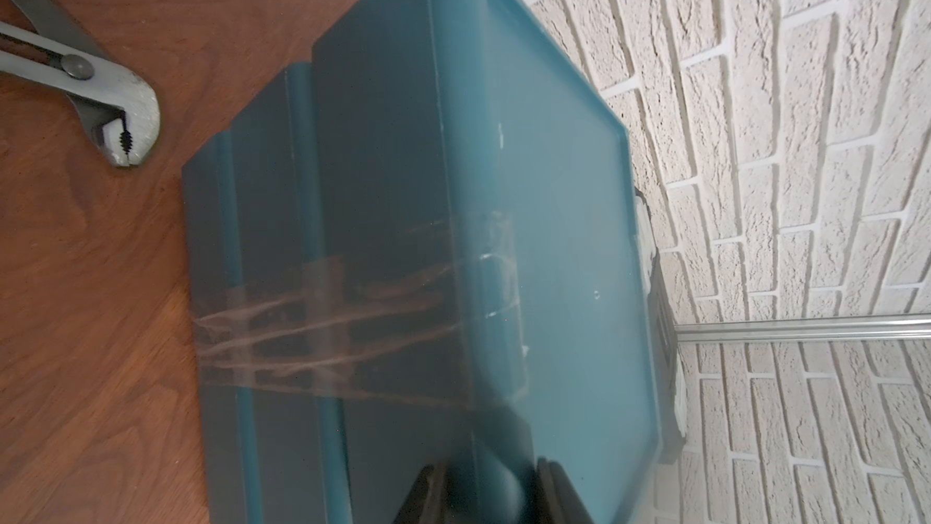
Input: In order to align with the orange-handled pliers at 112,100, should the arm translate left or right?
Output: left
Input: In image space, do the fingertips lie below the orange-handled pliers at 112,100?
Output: yes
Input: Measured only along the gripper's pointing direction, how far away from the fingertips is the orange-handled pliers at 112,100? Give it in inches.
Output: 5.7
